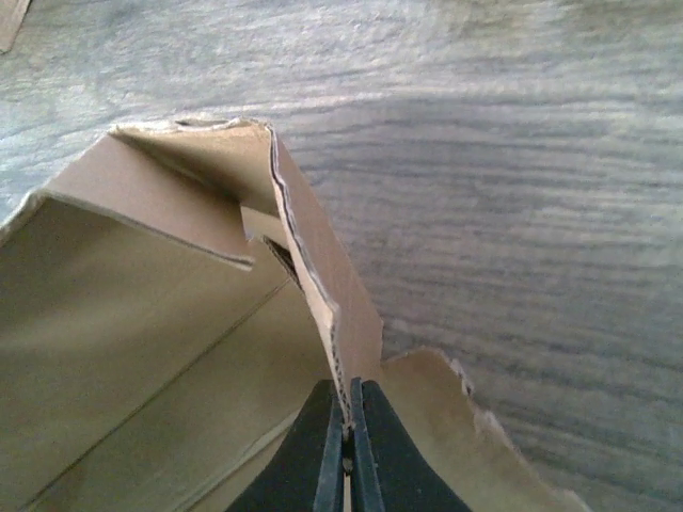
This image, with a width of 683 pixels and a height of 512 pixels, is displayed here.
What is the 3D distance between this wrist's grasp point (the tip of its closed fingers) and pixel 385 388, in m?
0.054

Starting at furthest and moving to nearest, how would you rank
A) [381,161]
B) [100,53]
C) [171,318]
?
[100,53]
[381,161]
[171,318]

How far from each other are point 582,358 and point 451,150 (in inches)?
3.40

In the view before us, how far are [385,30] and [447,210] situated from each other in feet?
0.317

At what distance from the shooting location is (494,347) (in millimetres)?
137

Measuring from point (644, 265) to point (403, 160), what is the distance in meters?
0.090

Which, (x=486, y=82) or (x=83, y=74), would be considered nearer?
(x=486, y=82)

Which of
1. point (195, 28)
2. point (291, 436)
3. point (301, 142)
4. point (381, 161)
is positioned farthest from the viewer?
point (195, 28)

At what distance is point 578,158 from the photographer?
0.141 meters

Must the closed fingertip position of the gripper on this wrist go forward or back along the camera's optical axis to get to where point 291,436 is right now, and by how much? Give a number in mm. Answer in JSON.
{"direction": "back", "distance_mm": 28}

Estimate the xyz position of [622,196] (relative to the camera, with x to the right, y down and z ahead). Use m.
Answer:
(0.091, -0.019, 0.132)

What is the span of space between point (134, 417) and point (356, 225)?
0.128 m

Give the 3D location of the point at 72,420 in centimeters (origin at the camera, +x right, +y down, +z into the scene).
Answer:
(-10.6, 6.5, 16.3)

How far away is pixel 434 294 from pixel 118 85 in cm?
25.9

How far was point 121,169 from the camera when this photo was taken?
9.9 centimetres

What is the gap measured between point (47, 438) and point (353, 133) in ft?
0.576

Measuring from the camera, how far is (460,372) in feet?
0.457

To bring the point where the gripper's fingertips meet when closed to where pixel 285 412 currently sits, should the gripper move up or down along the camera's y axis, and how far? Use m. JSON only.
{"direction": "down", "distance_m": 0.026}

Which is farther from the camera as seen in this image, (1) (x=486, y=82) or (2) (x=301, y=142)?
(2) (x=301, y=142)

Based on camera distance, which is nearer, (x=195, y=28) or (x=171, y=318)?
(x=171, y=318)

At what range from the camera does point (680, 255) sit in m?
0.121

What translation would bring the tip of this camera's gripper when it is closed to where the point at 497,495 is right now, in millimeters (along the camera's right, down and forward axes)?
(46, 38, 30)

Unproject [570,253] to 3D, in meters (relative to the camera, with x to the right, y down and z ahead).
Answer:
(0.075, -0.001, 0.134)

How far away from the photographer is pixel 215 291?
15.4cm

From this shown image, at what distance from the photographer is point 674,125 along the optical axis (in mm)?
131

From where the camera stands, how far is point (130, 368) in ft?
0.526

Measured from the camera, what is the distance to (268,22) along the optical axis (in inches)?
9.03
